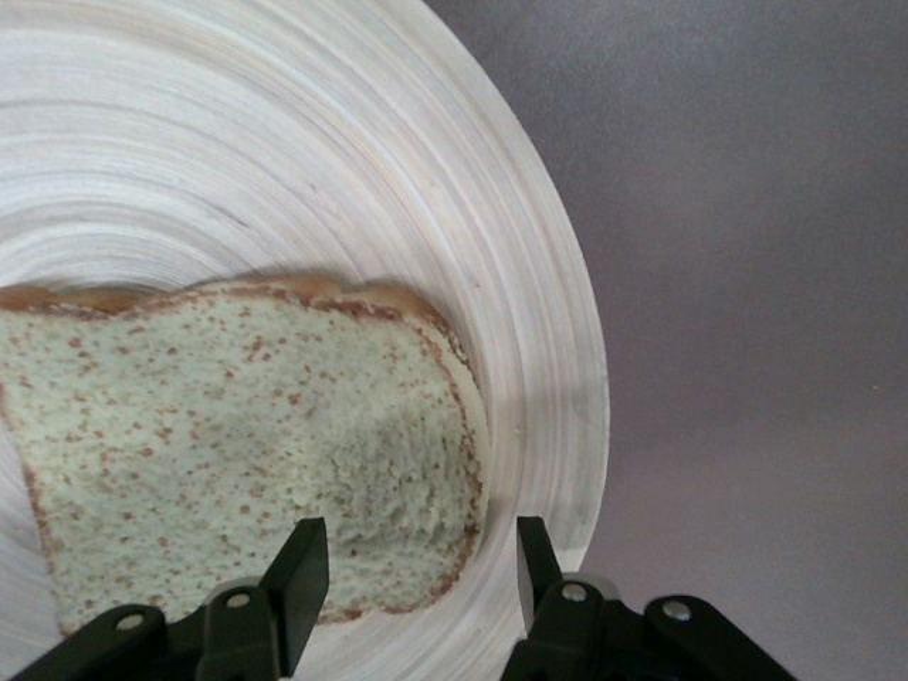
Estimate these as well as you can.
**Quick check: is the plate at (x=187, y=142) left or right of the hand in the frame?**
left

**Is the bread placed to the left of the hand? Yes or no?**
yes

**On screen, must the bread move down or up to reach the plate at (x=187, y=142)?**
up

